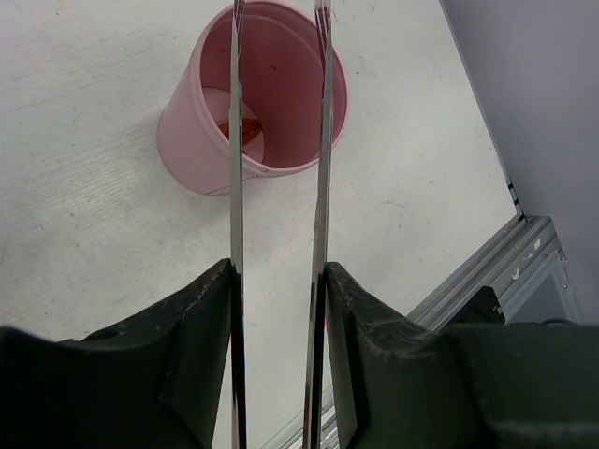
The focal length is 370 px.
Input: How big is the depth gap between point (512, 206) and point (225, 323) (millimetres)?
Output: Approx. 466 mm
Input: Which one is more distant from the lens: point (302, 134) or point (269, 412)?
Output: Point (269, 412)
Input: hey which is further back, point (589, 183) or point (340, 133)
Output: Point (589, 183)
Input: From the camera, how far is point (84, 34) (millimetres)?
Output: Approx. 312 mm
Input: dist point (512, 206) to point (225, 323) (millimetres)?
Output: Approx. 601 mm
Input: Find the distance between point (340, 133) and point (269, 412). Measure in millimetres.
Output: Approx. 298 mm
